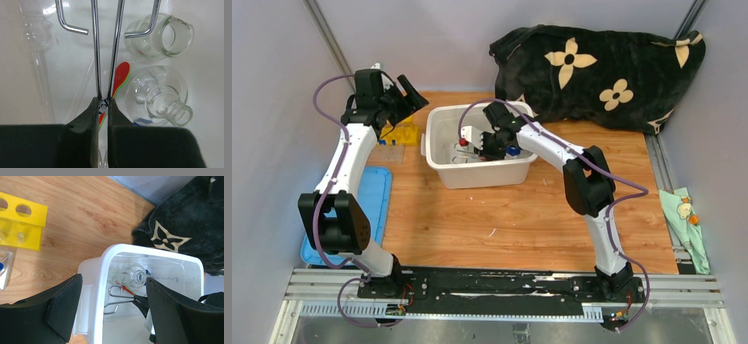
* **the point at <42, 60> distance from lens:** 17.3 centimetres
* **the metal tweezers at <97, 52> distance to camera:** 11.4 centimetres
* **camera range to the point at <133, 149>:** 3.0 centimetres
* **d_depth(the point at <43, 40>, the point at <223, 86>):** 3.6 centimetres
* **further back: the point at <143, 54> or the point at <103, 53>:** the point at <103, 53>
